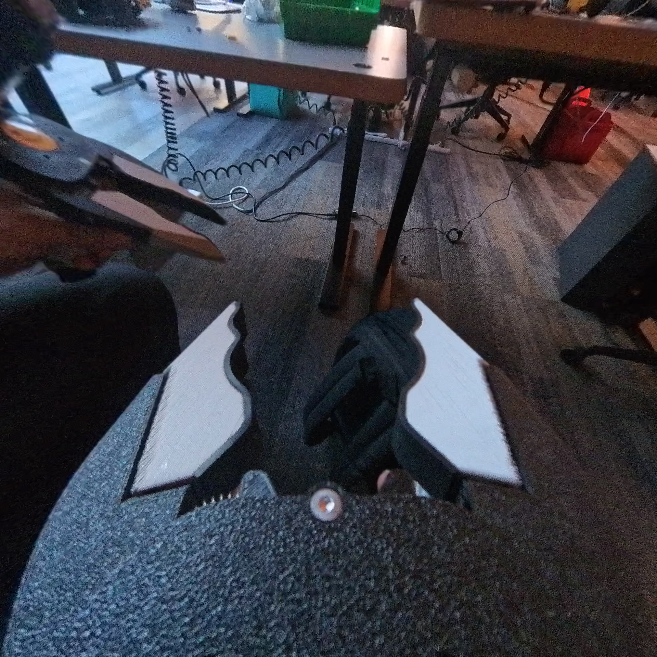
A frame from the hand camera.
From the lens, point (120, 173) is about 23.2cm away.
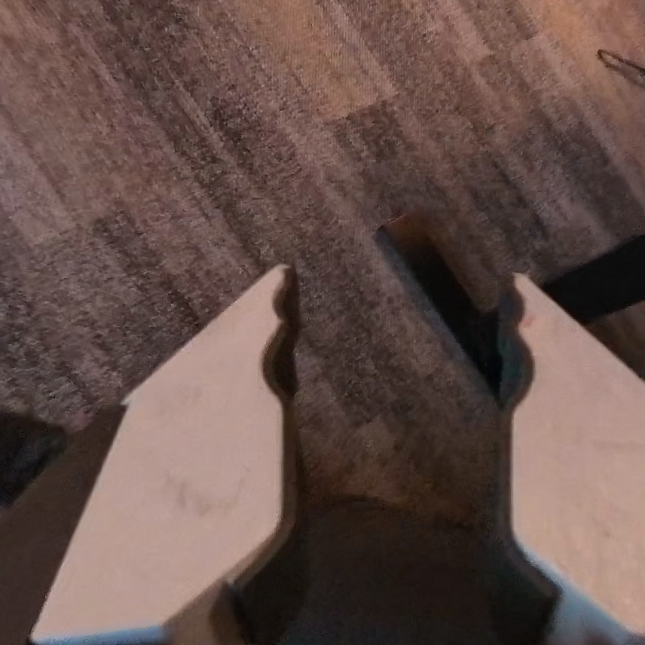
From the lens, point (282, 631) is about 7.6cm away.
